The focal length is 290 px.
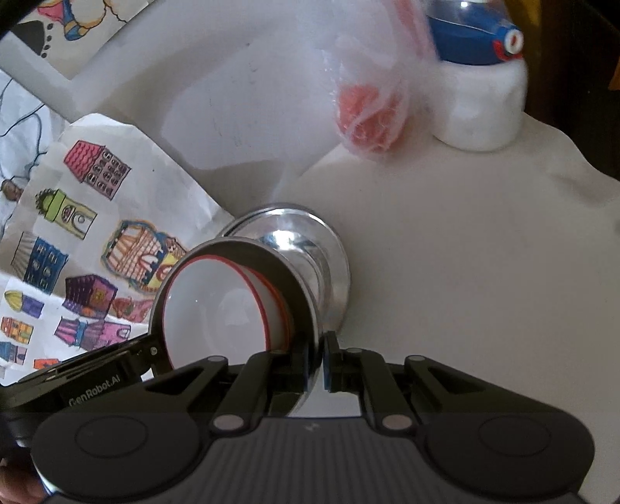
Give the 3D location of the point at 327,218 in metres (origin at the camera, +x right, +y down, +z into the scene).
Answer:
(0.013, -0.048, 0.268)

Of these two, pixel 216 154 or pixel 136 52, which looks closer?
pixel 136 52

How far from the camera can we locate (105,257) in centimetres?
23.3

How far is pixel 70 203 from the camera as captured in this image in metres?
0.17

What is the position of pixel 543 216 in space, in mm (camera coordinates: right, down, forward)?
(190, -44, 179)

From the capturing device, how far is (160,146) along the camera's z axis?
203 millimetres

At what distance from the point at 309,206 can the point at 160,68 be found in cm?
19.1

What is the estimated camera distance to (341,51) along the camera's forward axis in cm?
17.4

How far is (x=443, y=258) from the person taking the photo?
8.33 inches

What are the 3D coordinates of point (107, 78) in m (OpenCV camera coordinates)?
(-0.148, -0.138, 0.132)

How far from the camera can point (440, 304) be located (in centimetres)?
20.3

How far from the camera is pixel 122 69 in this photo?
0.13 metres

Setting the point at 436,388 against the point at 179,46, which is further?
the point at 179,46

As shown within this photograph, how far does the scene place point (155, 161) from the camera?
0.21 meters

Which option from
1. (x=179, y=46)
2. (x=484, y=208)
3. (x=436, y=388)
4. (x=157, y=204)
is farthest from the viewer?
(x=157, y=204)

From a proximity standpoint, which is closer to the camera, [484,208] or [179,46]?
[179,46]

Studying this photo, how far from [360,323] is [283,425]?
178 millimetres

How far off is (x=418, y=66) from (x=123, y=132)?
226 mm

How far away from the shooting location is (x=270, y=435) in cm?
5.1

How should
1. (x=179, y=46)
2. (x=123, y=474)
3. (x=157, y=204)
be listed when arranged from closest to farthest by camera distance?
(x=123, y=474)
(x=179, y=46)
(x=157, y=204)

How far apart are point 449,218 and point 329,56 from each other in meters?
0.17

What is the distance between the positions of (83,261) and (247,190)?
18.8cm

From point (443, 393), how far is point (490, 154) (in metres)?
0.24
